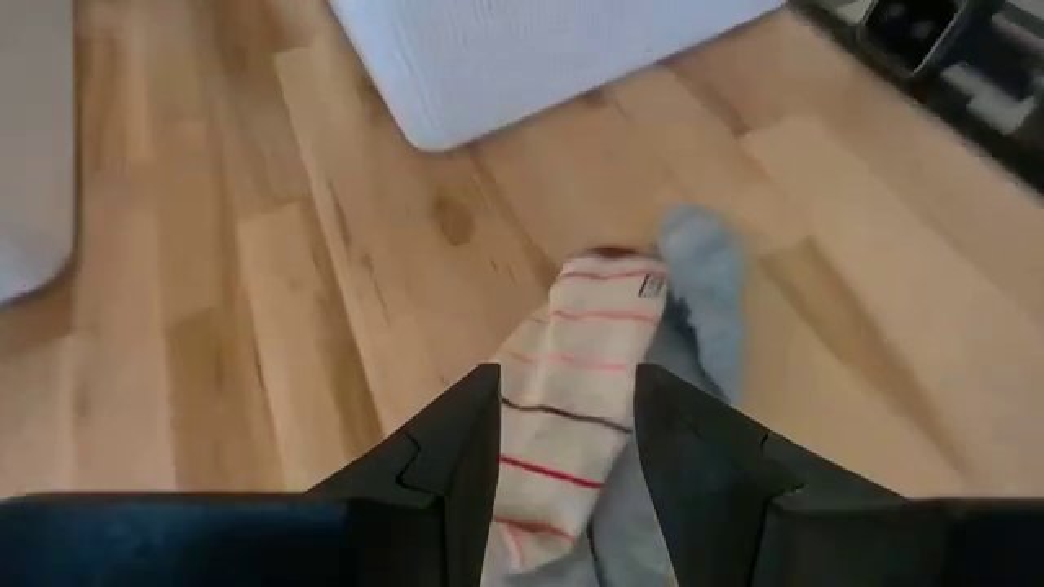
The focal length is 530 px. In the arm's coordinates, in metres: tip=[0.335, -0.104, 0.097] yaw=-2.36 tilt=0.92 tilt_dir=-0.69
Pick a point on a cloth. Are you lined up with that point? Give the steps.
Cloth: pixel (610, 555)
Going straight down, the gripper lands at: (587, 491)
Offset right in the picture ~ 0.007 m
Offset up in the picture ~ -0.020 m
Picture right, in the arm's axes = (cos(yaw), sin(yaw)) = (cos(-2.36), sin(-2.36)) = (-0.710, -0.704)
Picture up, in the arm's axes = (-sin(yaw), cos(yaw)) = (0.704, -0.710)
Move = offset right * picture right + offset up * picture up = 0.007 * (-0.710, -0.704) + (-0.020) * (0.704, -0.710) = (-0.019, 0.009) m
Goal = tip + move = (0.335, -0.104) + (-0.019, 0.009) = (0.316, -0.095) m
Distance to move = sqrt((-0.019)**2 + 0.009**2) = 0.021 m
Lined up (within 0.02 m)? 0.021 >= 0.02, so no
